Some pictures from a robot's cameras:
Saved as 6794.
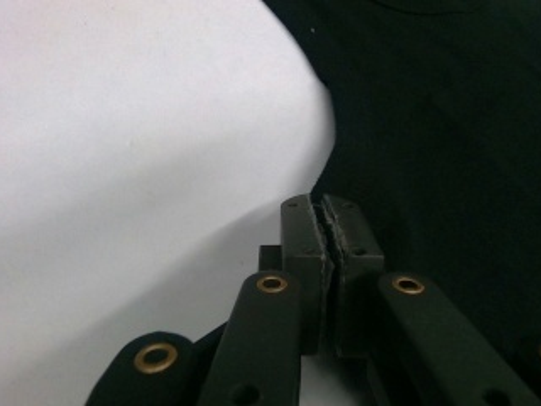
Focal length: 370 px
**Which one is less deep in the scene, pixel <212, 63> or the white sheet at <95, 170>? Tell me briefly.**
It's the white sheet at <95, 170>.

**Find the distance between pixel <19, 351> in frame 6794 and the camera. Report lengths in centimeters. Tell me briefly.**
About 9.0cm from the camera.

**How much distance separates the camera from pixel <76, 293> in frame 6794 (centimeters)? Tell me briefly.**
Roughly 9.8cm from the viewpoint.

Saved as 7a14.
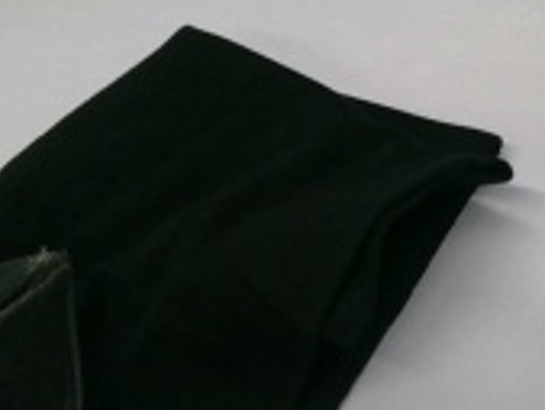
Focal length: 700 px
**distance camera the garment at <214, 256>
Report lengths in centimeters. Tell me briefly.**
I'd estimate 23.1cm.

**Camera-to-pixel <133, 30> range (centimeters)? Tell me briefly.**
Close to 42.2cm.

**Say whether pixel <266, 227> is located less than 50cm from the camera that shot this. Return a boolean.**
true

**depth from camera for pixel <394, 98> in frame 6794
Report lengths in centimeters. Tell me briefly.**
Roughly 15.4cm.

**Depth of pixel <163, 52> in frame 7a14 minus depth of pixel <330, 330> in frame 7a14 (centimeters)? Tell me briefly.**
Depth difference is 13.2cm.

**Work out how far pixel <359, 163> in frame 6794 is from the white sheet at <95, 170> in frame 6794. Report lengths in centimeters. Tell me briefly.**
Roughly 8.5cm.

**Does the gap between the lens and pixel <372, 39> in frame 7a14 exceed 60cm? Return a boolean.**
false

